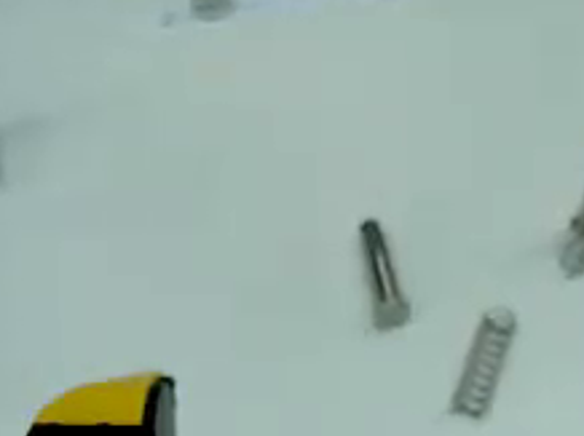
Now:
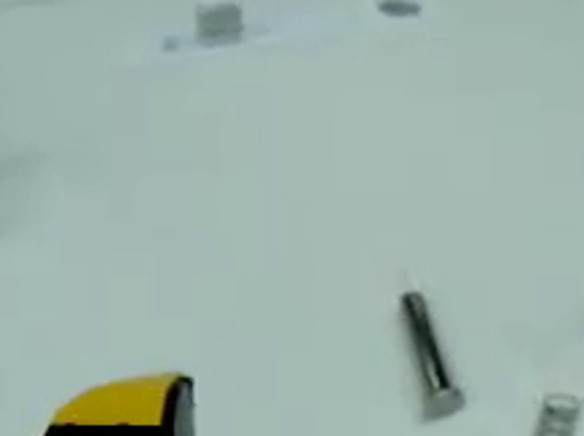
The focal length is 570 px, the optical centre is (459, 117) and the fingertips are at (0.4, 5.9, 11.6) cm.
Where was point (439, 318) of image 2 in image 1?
[394, 242]
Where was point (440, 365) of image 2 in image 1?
[392, 279]
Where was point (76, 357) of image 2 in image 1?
[76, 303]
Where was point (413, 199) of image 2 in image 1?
[380, 146]
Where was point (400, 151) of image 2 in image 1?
[372, 107]
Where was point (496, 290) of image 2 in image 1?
[448, 221]
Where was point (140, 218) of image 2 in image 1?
[136, 169]
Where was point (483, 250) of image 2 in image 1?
[439, 188]
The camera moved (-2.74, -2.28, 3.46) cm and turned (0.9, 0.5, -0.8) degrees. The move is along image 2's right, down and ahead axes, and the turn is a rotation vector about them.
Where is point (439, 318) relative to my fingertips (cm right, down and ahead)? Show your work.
Match in image 1: (394, 242)
Lens distortion: too large to triangulate
Estimated depth ≈ 25.0 cm
Right of the camera ≈ -0.9 cm
Down from the camera ≈ 9.2 cm
From the fingertips = (right, down, depth) - fingertips = (-0.9, 9.2, 25.0) - (0.4, 5.9, 11.6) = (-1.3, 3.3, 13.4) cm
Between the fingers? no
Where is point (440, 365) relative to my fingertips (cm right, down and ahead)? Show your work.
Match in image 1: (392, 279)
Lens distortion: too large to triangulate
Estimated depth ≈ 21.6 cm
Right of the camera ≈ -0.8 cm
Down from the camera ≈ 10.1 cm
From the fingertips = (right, down, depth) - fingertips = (-0.8, 10.1, 21.6) - (0.4, 5.9, 11.6) = (-1.2, 4.2, 10.0) cm
Between the fingers? no
